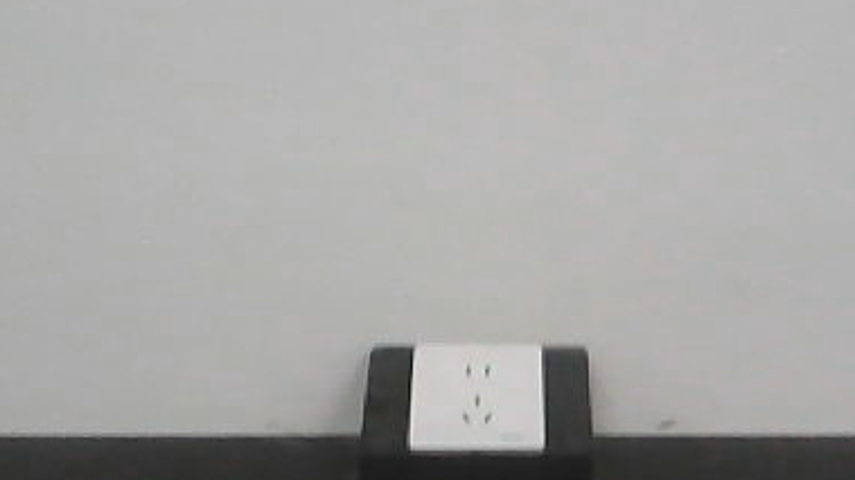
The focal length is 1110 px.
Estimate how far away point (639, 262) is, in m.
0.742
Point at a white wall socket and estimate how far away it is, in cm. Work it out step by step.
Position in the image: (477, 395)
Edges: (411, 397), (542, 397)
Span in pixels = 542 - 411 = 131 px
Real span ≈ 8.5 cm
Distance = focal length × real span / span in pixels = 1110 × 8.5 / 131 = 72.0 cm
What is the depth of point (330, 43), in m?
0.690
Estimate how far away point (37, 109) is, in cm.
69.9
